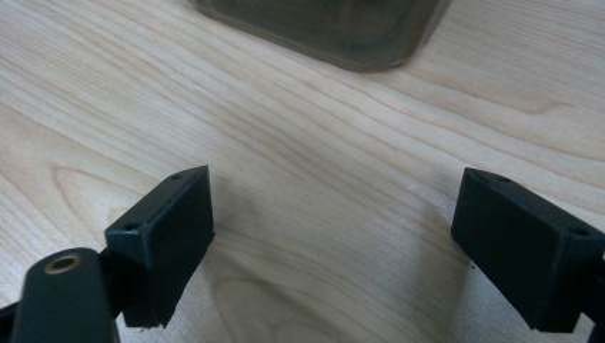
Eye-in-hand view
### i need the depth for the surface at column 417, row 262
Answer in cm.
9.6

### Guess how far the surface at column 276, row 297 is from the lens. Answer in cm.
9.1

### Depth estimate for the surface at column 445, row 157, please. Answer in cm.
11.3

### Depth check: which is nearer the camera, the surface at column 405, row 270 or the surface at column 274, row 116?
surface at column 405, row 270

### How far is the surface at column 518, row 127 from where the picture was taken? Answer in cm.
11.9

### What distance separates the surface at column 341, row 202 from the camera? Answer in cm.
10.5

